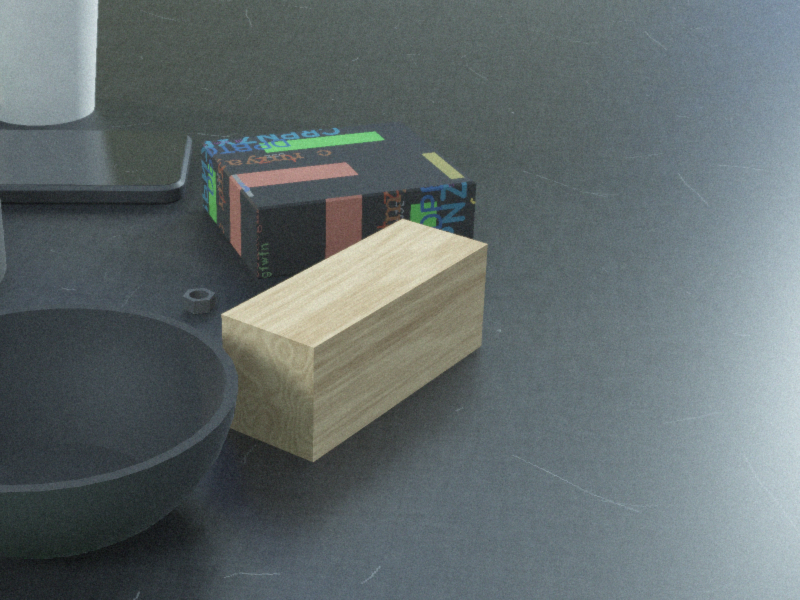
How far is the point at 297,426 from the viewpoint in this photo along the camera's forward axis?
409 millimetres

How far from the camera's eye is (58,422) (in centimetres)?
41.1

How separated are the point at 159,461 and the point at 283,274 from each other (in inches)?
7.36

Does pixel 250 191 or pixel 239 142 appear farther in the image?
pixel 239 142

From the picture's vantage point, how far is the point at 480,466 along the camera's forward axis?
0.412 meters

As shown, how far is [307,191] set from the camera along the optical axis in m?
0.522

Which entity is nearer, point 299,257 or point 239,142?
point 299,257

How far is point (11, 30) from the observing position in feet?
2.088

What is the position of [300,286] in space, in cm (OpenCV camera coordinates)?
(-2.9, -0.4, 43.0)

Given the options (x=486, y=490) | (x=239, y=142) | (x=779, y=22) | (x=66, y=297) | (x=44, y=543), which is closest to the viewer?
(x=44, y=543)

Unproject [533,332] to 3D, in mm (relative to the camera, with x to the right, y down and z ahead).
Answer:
(45, 11, 488)

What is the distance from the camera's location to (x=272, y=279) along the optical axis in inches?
20.45

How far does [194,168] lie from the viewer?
617mm

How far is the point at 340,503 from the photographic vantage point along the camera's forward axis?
0.393 metres

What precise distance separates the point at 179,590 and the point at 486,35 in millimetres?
523

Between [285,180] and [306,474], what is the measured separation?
15.7 cm

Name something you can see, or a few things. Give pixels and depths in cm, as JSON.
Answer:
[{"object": "block", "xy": [354, 336], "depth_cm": 41.1}, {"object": "box", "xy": [328, 192], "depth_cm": 52.2}]
